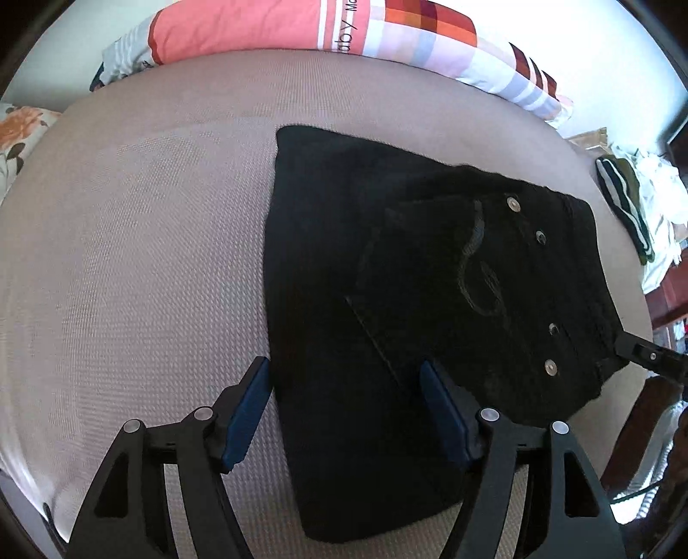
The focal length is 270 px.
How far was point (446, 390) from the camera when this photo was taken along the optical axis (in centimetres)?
8.5

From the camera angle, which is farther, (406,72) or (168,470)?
(406,72)

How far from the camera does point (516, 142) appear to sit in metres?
0.299

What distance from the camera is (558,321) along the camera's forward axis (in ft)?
0.431

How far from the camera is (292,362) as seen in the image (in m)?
0.113

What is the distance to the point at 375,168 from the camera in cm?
14.2

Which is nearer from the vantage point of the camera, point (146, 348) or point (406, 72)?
point (146, 348)

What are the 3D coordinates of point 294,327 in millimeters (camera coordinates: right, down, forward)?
(-23, 17, 118)

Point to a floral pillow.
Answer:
(21, 129)

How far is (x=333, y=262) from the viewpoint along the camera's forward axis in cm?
12.6

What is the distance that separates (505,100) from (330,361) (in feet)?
2.079

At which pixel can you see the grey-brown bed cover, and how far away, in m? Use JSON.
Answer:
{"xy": [129, 257], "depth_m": 0.132}

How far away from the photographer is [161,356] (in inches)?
4.59

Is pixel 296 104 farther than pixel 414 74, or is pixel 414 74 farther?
pixel 414 74

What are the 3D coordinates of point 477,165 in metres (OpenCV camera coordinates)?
(0.142, -0.134, 0.236)

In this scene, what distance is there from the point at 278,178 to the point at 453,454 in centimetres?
16.6

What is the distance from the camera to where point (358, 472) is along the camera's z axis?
3.78 inches

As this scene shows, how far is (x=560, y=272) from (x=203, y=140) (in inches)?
11.96

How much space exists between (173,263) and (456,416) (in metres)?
0.165
